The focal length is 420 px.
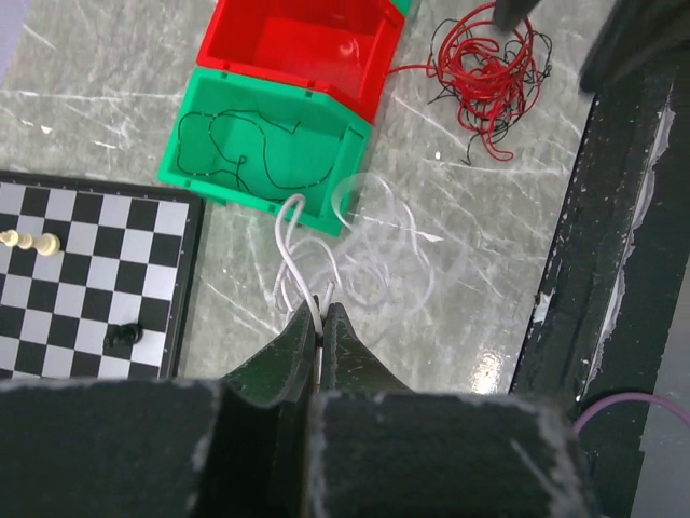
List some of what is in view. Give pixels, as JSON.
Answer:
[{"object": "white cable", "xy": [372, 254]}]

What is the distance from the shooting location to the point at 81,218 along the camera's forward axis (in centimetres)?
48.2

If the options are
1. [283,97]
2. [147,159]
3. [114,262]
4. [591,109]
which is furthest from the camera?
[147,159]

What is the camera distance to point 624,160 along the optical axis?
414 mm

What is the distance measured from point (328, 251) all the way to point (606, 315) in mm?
280

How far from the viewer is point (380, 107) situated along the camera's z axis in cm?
46.1

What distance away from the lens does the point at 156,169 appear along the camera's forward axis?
1.631ft

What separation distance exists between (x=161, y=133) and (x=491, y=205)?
0.388 meters

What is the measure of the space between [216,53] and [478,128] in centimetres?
27.9

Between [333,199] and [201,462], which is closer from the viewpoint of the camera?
[201,462]

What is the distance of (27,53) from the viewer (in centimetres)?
54.4

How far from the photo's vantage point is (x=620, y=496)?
38.3cm

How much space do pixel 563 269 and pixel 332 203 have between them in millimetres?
237

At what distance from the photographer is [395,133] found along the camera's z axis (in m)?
0.456

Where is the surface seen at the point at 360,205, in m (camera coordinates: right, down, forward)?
(0.018, -0.060, 0.454)

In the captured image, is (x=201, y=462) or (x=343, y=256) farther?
(x=343, y=256)

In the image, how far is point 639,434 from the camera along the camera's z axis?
1.264ft

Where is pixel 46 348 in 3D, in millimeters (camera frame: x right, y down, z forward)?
(-336, 98, 472)
